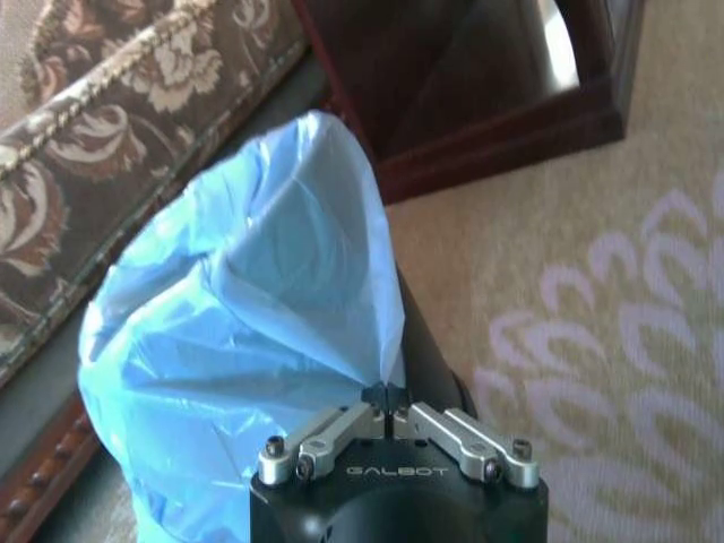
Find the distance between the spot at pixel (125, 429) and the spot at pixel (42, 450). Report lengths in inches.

24.9in.

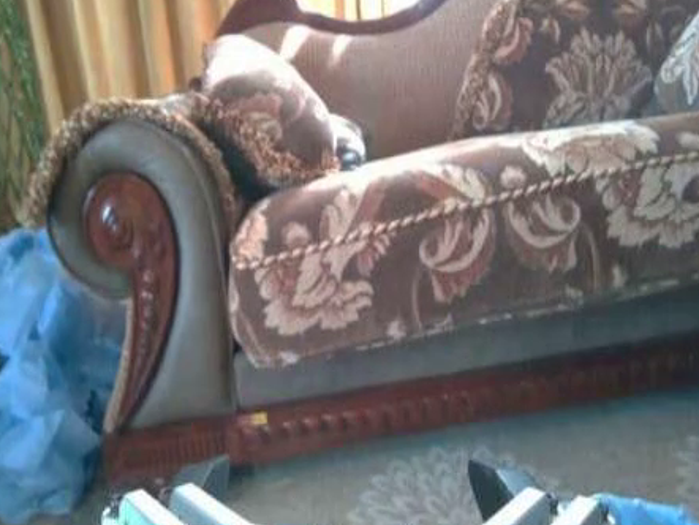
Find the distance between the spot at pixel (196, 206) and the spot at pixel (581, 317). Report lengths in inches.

29.5in.

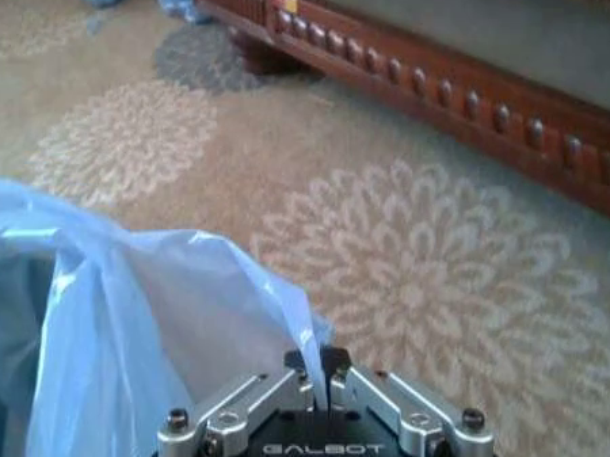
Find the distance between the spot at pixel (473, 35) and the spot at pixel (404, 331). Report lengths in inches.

11.1in.

